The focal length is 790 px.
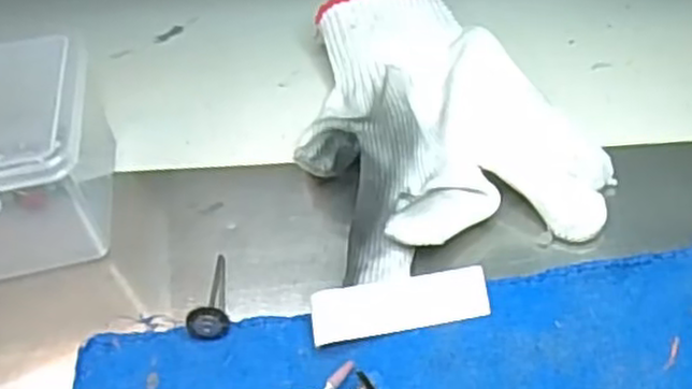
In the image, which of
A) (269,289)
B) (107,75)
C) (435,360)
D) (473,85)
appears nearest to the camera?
(435,360)

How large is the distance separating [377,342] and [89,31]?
0.915 feet

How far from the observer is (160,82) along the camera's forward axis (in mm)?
432

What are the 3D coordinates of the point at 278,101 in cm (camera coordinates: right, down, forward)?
(-3.3, -4.7, 40.7)

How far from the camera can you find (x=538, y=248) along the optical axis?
317mm

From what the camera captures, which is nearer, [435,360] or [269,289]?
[435,360]

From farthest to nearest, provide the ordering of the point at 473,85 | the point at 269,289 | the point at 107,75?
the point at 107,75 → the point at 473,85 → the point at 269,289

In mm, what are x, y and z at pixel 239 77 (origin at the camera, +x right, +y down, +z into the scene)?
(-54, -60, 425)

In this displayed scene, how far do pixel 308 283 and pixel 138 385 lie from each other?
73 millimetres

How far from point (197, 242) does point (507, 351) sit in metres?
0.143

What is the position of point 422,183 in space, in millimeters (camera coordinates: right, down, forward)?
(33, -5, 336)

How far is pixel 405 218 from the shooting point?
1.025 feet

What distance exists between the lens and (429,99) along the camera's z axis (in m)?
0.372

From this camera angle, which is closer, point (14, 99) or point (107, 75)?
point (14, 99)

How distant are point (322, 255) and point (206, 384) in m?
0.070

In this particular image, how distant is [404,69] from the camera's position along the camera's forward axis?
1.240 feet

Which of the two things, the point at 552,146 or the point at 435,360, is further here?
the point at 552,146

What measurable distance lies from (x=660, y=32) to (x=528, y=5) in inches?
2.95

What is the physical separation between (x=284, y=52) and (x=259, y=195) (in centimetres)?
10.5

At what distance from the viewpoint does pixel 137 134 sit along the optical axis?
404mm

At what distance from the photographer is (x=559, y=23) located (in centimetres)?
42.0

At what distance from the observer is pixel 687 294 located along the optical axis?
0.286m

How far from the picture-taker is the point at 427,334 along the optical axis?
29.4 cm
